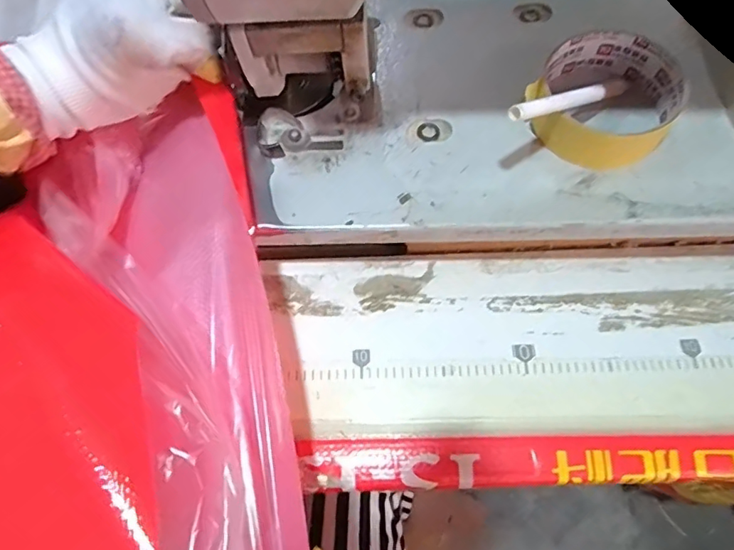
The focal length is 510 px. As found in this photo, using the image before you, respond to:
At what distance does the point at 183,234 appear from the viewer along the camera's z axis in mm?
304

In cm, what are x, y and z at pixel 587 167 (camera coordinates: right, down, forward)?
(13.2, -6.4, 30.4)

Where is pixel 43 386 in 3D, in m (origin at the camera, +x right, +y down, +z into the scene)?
(-0.156, 0.054, 0.245)

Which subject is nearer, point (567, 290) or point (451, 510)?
point (567, 290)

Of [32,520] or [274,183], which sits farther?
[274,183]

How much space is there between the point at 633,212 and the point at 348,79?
18.2cm

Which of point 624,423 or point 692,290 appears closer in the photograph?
point 624,423

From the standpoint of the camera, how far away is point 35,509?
223 mm

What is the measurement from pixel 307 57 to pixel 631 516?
99.4 cm

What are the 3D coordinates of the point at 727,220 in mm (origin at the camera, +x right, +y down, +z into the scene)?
(204, -31, 288)

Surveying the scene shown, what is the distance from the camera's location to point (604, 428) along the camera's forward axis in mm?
292

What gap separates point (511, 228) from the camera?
0.296 m

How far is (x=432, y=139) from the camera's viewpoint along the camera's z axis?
1.052ft

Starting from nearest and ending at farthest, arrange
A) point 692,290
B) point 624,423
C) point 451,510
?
point 624,423 → point 692,290 → point 451,510

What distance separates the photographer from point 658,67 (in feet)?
1.009

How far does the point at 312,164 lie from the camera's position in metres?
0.315

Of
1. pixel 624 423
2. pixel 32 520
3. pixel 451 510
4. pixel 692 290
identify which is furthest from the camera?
pixel 451 510

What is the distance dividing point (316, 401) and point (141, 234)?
148 mm

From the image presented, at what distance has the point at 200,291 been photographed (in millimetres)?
286

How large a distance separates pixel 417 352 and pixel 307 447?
0.286 feet

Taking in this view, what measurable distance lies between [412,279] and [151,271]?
16.1 centimetres

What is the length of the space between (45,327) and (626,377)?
324mm

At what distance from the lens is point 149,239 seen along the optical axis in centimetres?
30.8
